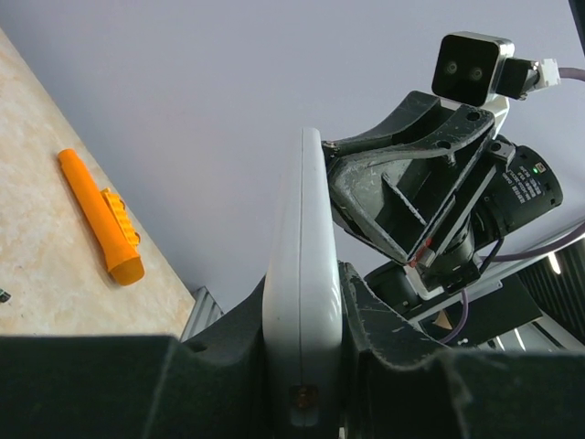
camera range to the orange flashlight located at column 97, row 215: 620 millimeters.
range the surface at column 411, row 218 to the surface at column 101, row 52: 745 millimeters.
camera-to-remote located at column 302, row 257 distance: 94 millimeters.
the surface at column 112, row 219 z distance from camera: 629 millimeters.
real distance the surface at column 272, row 274 to the orange flashlight located at column 97, row 215: 606 millimeters.
distance from the remote located at column 302, row 257 to the surface at column 313, row 176: 49 millimeters.
the surface at column 487, row 168 z distance from camera: 233 millimeters.
the surface at column 272, row 274 z distance from camera: 91 millimeters.
